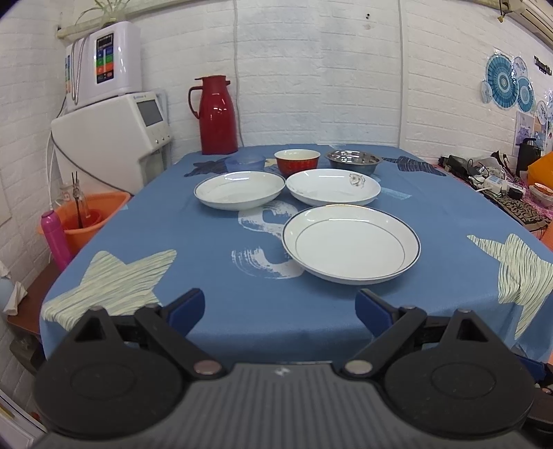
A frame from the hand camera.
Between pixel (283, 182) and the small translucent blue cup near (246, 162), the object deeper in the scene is the small translucent blue cup near (246, 162).
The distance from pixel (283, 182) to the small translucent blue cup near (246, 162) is 299 mm.
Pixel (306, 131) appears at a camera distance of 975 mm.
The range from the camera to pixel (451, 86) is 874 mm.
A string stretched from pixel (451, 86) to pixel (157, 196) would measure 1263 mm.
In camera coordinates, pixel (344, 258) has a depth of 313 mm.
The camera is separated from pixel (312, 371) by 58 mm.
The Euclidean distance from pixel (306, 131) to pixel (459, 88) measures 797 mm.
